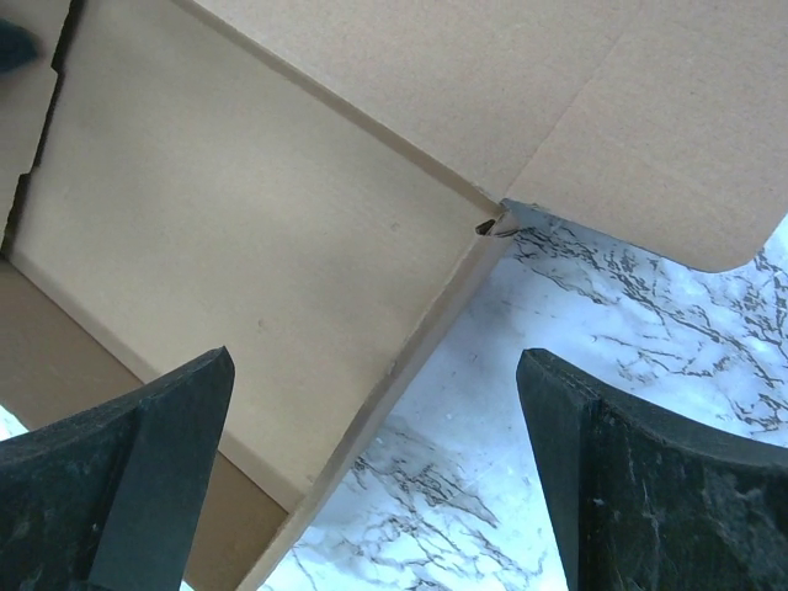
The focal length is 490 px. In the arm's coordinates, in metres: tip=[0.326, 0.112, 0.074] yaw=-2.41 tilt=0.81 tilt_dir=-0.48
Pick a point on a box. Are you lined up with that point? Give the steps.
Box: at (275, 179)
Going straight down, the gripper lands at: (421, 326)
Error right in the picture ≈ -0.070 m
Error up in the picture ≈ 0.061 m
Picture right, in the arm's axes = (cos(yaw), sin(yaw)) = (cos(-2.41), sin(-2.41)) = (-0.744, -0.668)
Picture up, in the arm's axes = (-sin(yaw), cos(yaw)) = (0.668, -0.744)
Move = error right × picture right + error up × picture up = -0.070 × (-0.744, -0.668) + 0.061 × (0.668, -0.744) = (0.093, 0.001) m
Goal = tip + move = (0.326, 0.112) + (0.093, 0.001) = (0.419, 0.113) m
Distance to move = √(0.093² + 0.001²) = 0.093 m
Lined up (within 0.02 m)? 0.093 ≥ 0.02, so no
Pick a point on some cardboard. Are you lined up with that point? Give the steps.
Cardboard: at (631, 117)
Going straight down, the gripper lands at: (421, 326)
Error right in the picture ≈ 0.069 m
Error up in the picture ≈ 0.066 m
Picture right, in the arm's axes = (cos(yaw), sin(yaw)) = (cos(-2.41), sin(-2.41)) = (-0.744, -0.668)
Picture up, in the arm's axes = (-sin(yaw), cos(yaw)) = (0.668, -0.744)
Move = error right × picture right + error up × picture up = 0.069 × (-0.744, -0.668) + 0.066 × (0.668, -0.744) = (-0.007, -0.095) m
Goal = tip + move = (0.326, 0.112) + (-0.007, -0.095) = (0.319, 0.017) m
Distance to move = √((-0.007)² + (-0.095)²) = 0.095 m
Lined up (within 0.02 m)? 0.095 ≥ 0.02, so no
